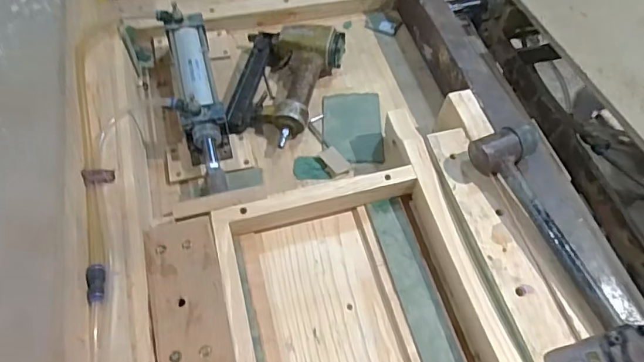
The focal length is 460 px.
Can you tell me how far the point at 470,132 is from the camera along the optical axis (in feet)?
2.10

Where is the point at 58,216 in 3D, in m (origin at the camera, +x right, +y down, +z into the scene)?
(-0.272, 0.037, 0.477)

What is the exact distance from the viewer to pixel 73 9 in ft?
2.15

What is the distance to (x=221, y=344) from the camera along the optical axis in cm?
48.6

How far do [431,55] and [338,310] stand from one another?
0.46 m

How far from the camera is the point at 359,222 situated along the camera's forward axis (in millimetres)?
624

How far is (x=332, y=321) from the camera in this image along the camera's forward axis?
0.56 m

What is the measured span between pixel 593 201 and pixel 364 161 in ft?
1.15

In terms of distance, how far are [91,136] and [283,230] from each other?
0.27m

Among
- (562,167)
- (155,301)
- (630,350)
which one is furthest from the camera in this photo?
(562,167)

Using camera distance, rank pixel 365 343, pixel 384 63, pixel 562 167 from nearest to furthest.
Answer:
pixel 365 343
pixel 562 167
pixel 384 63

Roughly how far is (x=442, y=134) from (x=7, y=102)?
537mm

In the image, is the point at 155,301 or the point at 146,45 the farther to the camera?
the point at 146,45

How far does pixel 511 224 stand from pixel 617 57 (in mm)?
331

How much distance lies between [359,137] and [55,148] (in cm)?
40.8

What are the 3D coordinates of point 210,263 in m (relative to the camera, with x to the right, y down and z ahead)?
(-0.129, 0.095, 0.531)

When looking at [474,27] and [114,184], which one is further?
[474,27]

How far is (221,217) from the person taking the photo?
1.842 feet

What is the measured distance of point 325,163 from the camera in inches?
27.04

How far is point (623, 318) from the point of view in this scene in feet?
1.69

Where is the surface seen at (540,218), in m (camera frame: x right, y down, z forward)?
(0.259, 0.044, 0.547)

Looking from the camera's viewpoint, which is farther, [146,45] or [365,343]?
[146,45]

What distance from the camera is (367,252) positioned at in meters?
0.60
